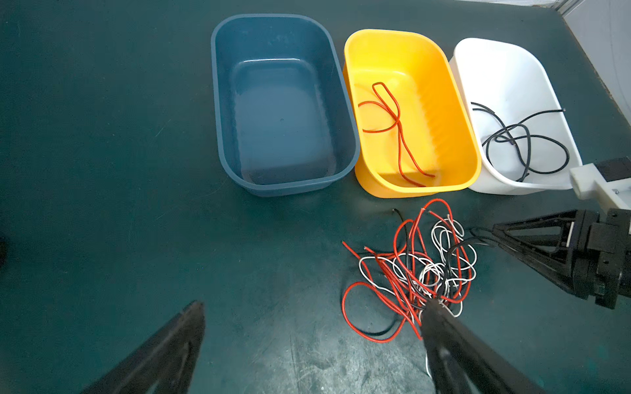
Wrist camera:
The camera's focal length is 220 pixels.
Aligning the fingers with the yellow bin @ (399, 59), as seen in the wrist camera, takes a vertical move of 10.6 centimetres up.
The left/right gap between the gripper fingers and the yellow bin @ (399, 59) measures 14.8 centimetres right.
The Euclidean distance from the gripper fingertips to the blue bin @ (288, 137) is 26.5 centimetres.
